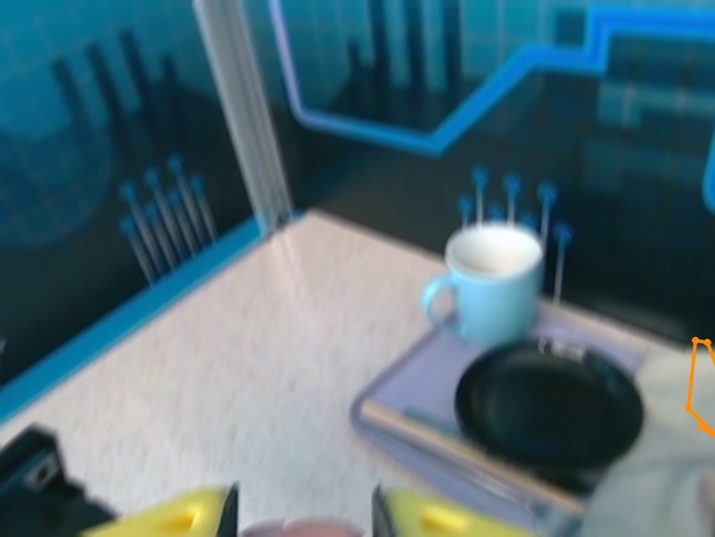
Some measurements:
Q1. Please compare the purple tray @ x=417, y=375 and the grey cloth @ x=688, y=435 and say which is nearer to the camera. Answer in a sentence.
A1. The grey cloth is in front.

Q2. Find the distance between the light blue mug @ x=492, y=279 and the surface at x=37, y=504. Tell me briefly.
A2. Roughly 17.3 inches in a straight line.

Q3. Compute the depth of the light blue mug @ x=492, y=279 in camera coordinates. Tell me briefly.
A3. 21.8 inches, roughly.

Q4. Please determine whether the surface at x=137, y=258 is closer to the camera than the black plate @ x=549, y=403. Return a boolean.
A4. false

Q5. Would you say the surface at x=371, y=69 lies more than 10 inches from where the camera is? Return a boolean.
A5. true

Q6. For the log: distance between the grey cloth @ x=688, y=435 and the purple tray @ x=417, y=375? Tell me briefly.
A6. Approximately 8.9 inches.

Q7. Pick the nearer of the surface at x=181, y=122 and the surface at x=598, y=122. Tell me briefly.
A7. The surface at x=598, y=122, I think.

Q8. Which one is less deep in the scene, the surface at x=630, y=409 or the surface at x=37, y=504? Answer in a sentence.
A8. The surface at x=37, y=504 sits closer.

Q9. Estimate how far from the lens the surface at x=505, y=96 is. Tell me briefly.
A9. Looks like 23.3 inches.

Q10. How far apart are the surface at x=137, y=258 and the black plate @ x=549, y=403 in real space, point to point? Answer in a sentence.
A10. It's about 20.7 inches.

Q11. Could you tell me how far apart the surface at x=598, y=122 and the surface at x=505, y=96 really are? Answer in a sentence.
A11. I'd say 3.4 inches.

